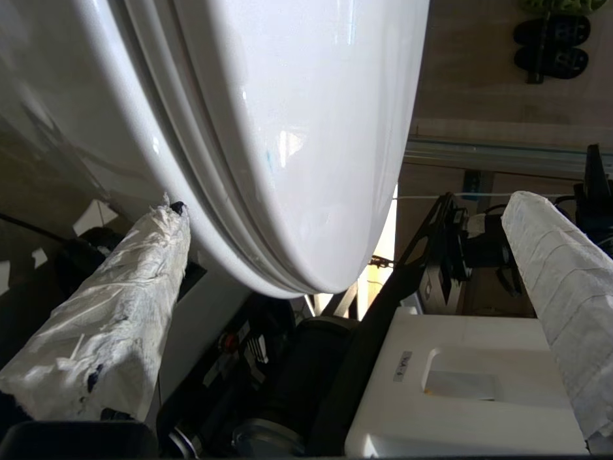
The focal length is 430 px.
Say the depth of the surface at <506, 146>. 48.2 inches
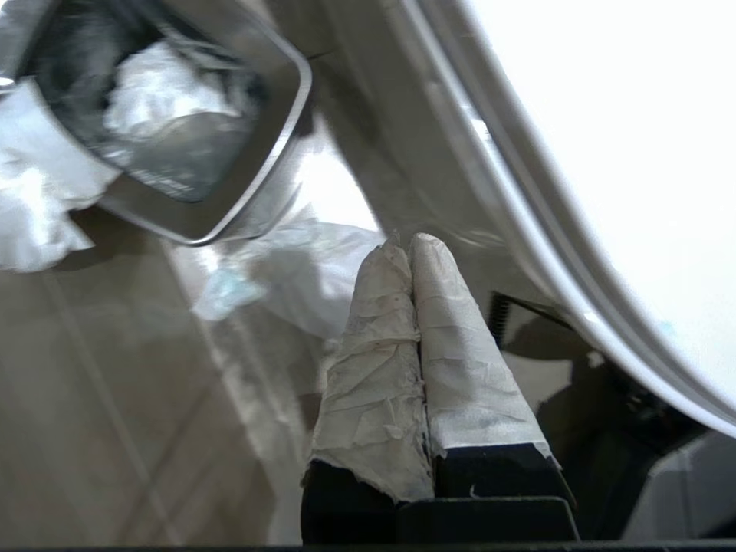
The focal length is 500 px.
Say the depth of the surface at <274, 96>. 15.6 inches
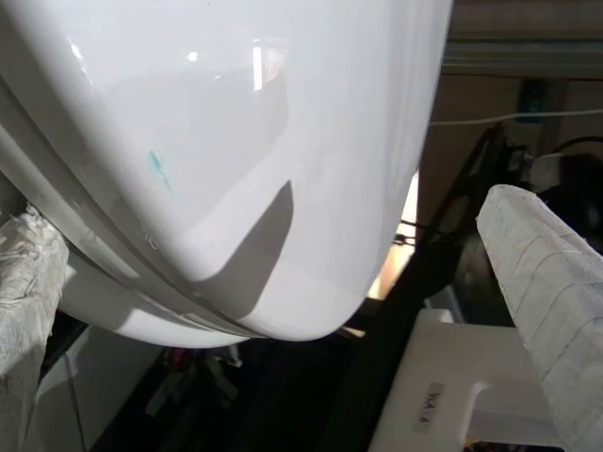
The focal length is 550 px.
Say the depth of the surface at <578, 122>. 47.5 inches
